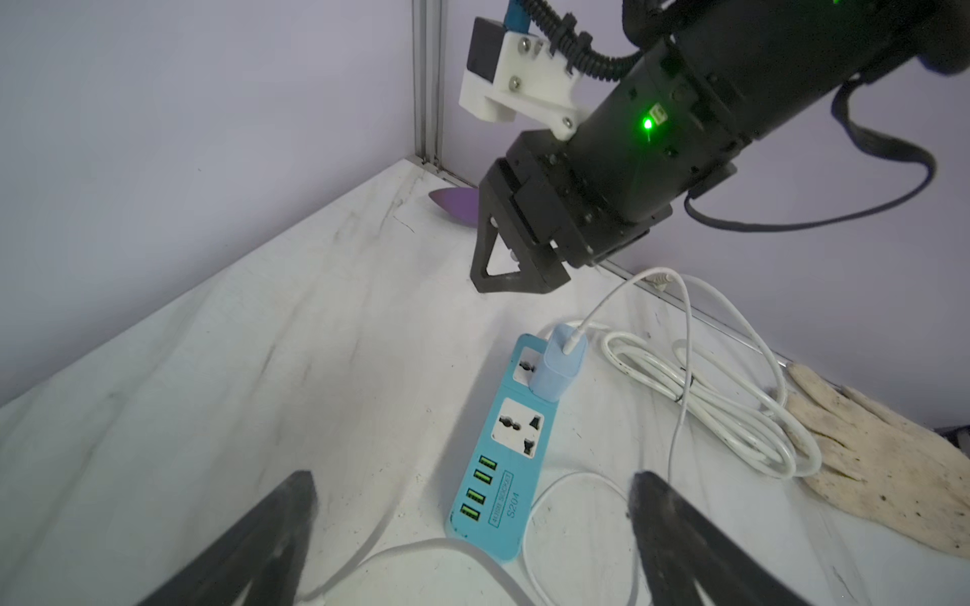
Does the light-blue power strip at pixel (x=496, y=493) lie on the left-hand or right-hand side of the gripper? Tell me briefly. Right, I think.
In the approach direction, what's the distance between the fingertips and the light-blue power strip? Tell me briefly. 94 mm more.
